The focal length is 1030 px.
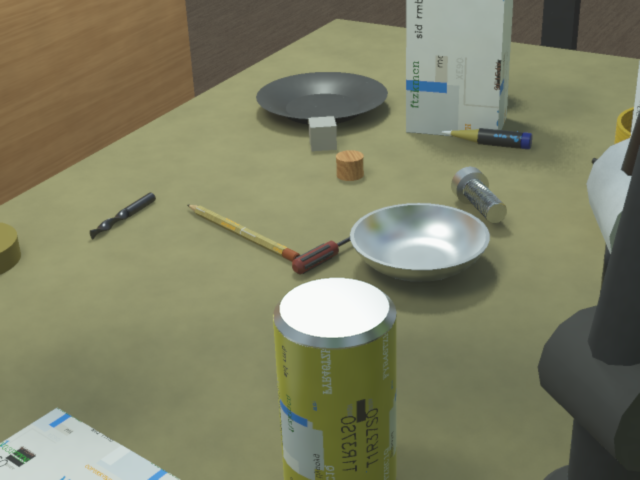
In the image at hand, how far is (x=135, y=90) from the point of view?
1.502 metres

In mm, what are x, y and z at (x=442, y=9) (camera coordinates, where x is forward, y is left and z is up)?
(991, -118, 222)

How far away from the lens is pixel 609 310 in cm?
47.1

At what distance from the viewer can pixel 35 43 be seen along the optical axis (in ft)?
4.297

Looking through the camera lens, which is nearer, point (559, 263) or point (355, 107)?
point (559, 263)

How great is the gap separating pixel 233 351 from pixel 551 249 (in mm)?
283

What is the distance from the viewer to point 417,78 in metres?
1.032

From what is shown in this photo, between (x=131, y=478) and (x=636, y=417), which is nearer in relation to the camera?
(x=636, y=417)

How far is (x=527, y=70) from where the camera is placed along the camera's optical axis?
3.986ft

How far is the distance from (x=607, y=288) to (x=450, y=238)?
0.373 meters

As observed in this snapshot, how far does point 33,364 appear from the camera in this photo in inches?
28.47

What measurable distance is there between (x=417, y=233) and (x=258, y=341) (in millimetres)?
188

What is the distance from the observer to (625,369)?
0.470 meters

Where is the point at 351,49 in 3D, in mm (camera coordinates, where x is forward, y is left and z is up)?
(1305, -40, 242)

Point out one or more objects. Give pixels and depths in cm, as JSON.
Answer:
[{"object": "cube", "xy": [322, 133], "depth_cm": 102.2}, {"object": "pencil", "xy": [245, 233], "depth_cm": 86.8}]

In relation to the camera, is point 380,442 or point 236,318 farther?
point 236,318

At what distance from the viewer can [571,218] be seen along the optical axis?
0.886 m

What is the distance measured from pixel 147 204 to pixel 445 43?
0.330 meters
